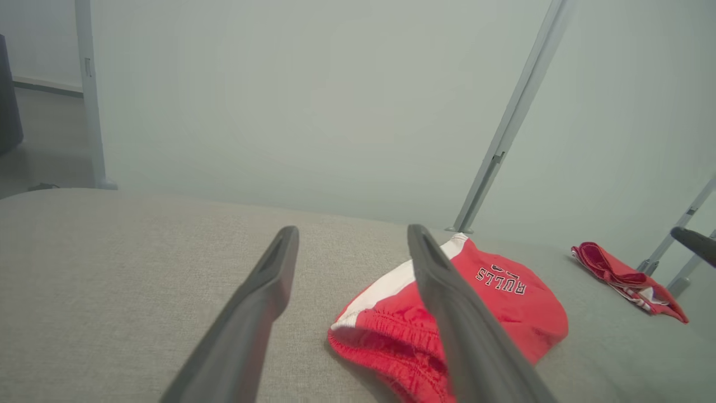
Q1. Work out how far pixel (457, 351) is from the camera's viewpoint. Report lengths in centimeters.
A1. About 6.4 cm.

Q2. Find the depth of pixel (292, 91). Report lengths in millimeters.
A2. About 603 mm.

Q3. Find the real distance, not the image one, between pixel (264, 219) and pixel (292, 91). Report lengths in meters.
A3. About 0.348 m.

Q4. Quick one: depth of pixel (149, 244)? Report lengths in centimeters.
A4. About 28.7 cm.

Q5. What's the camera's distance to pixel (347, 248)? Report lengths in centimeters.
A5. About 36.9 cm.

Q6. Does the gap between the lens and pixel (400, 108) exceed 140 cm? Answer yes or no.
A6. No.

